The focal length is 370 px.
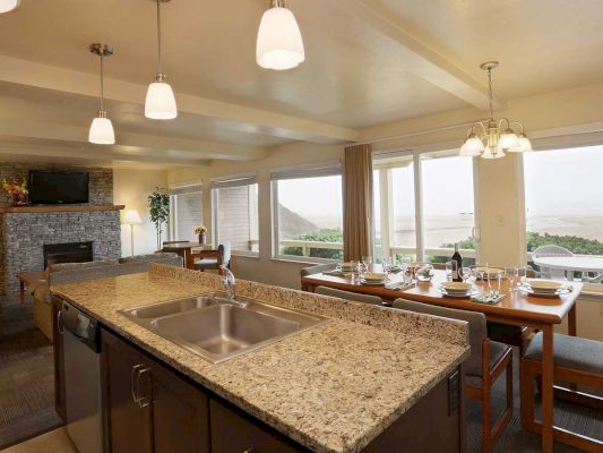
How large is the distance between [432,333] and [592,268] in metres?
2.82

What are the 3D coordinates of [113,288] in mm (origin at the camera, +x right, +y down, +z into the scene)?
(-1163, 382, 2280)

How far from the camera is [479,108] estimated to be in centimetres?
367

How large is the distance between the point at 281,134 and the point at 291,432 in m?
3.95

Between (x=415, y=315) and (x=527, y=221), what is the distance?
123 inches

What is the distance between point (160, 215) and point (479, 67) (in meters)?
7.13

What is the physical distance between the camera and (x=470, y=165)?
13.5ft

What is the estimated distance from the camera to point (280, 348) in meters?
1.23

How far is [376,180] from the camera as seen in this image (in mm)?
5145

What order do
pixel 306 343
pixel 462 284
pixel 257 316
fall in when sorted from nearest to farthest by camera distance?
pixel 306 343 < pixel 257 316 < pixel 462 284

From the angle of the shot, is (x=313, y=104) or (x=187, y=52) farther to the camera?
(x=313, y=104)

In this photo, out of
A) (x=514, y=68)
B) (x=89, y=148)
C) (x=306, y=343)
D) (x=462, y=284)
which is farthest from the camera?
(x=89, y=148)

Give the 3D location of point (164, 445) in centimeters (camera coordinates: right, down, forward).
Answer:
(-47, 75, 126)

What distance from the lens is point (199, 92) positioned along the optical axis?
10.9 feet

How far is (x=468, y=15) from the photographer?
6.82ft

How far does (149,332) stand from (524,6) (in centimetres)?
249

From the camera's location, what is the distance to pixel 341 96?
11.5 feet

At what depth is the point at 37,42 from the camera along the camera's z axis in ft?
7.68

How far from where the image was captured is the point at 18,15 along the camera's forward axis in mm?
2035

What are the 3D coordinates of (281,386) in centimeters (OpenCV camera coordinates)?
(-5, 42, 96)

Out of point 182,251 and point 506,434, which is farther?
point 182,251

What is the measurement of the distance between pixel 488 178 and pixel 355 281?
6.80 ft

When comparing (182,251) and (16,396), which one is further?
(182,251)
